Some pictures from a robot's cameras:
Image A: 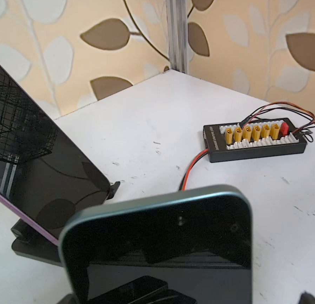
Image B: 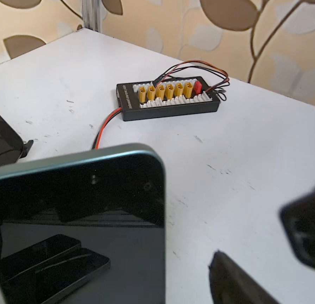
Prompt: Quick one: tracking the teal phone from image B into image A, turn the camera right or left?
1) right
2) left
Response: 1)

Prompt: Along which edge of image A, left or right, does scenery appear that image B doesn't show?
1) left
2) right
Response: 1)

